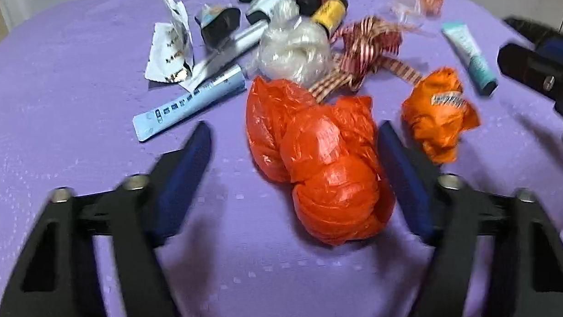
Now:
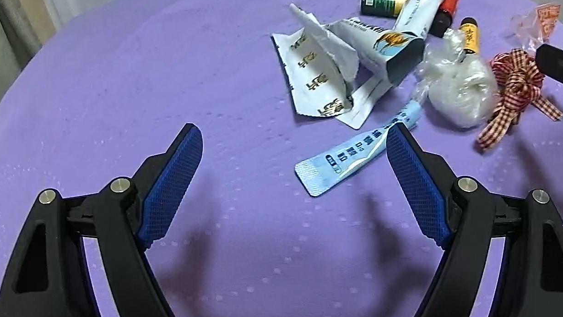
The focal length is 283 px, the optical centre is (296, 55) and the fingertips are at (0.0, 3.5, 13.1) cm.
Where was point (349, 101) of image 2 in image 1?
[191, 70]
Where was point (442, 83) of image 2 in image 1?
[269, 49]
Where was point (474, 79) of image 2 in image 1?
[296, 43]
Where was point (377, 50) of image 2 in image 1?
[202, 22]
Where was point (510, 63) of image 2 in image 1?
[358, 31]
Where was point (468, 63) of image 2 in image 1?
[297, 30]
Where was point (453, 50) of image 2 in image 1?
[282, 18]
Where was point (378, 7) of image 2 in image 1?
out of view
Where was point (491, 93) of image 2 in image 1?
[325, 57]
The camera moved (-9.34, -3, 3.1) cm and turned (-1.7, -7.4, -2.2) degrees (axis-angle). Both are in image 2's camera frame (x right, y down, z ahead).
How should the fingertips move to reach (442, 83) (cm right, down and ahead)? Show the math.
Match in image 1: (269, 49)
Lens distortion: too large to triangulate
Depth by eye: about 17.2 cm
Right of the camera: about 9.8 cm
Down from the camera: about 1.9 cm
Offset = (right, down, depth) - fingertips = (9.8, 1.9, 17.2) - (0.0, 3.5, 13.1) = (9.8, -1.6, 4.1) cm
Would closing now pinch that exact spot? no
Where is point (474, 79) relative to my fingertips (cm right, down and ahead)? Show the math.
Match in image 1: (296, 43)
Lens distortion: too large to triangulate
Depth by eye: about 16.6 cm
Right of the camera: about 12.3 cm
Down from the camera: about 1.7 cm
Offset = (right, down, depth) - fingertips = (12.3, 1.7, 16.6) - (0.0, 3.5, 13.1) = (12.3, -1.8, 3.5) cm
Would closing now pinch that exact spot? no
